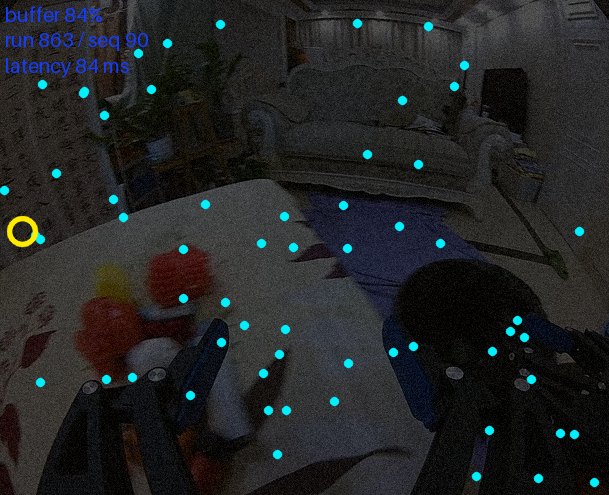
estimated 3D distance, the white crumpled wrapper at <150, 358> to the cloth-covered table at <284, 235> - 0.21 metres.
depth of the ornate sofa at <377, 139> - 1.46 metres.
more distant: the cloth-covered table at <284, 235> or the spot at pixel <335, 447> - The cloth-covered table at <284, 235>.
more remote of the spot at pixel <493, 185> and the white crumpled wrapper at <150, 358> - The spot at pixel <493, 185>.
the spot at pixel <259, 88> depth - 3.13 metres.
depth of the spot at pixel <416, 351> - 0.08 metres.
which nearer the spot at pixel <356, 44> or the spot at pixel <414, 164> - The spot at pixel <414, 164>.
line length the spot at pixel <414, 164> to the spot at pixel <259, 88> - 2.77 metres.
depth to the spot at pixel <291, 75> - 2.00 metres.
